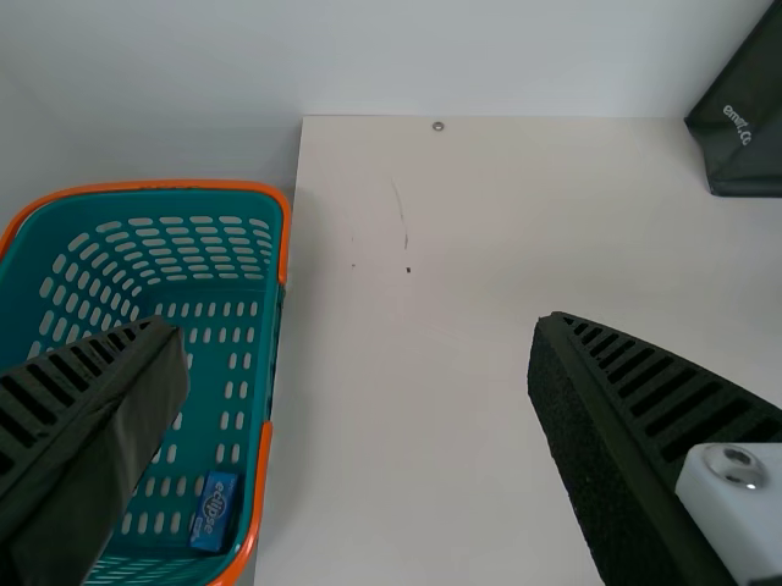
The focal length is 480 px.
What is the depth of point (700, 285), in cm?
49.2
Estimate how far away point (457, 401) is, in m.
0.438
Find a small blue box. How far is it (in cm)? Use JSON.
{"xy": [214, 514], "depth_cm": 49.9}
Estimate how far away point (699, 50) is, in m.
0.527
